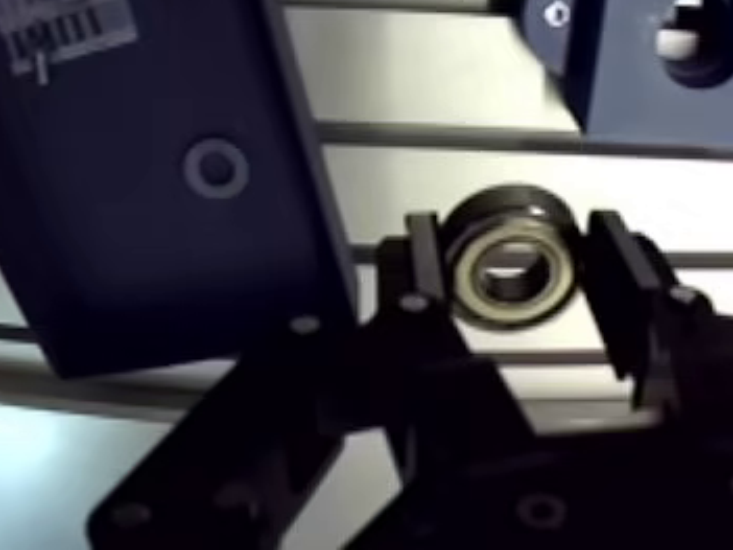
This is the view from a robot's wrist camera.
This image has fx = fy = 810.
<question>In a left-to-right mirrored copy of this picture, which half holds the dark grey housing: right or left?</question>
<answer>Left</answer>
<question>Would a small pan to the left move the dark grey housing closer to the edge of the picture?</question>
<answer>Yes</answer>
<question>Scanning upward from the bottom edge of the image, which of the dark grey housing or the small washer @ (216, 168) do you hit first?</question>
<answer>The small washer</answer>
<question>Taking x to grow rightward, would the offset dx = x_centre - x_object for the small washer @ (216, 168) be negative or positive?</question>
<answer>Positive</answer>
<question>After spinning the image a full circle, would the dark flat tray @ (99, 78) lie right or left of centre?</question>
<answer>Left</answer>
